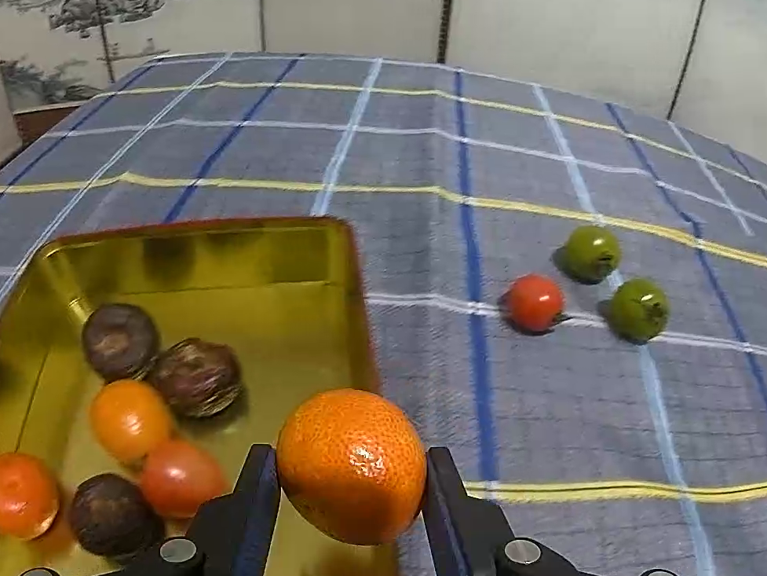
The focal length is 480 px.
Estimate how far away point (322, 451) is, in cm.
10.5
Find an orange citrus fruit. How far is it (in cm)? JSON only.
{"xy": [16, 490], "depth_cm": 15.4}
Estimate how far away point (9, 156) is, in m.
1.36
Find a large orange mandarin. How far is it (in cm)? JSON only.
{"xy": [347, 452], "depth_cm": 10.4}
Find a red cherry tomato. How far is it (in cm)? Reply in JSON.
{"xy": [535, 299], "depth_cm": 24.0}
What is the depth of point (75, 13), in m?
0.99
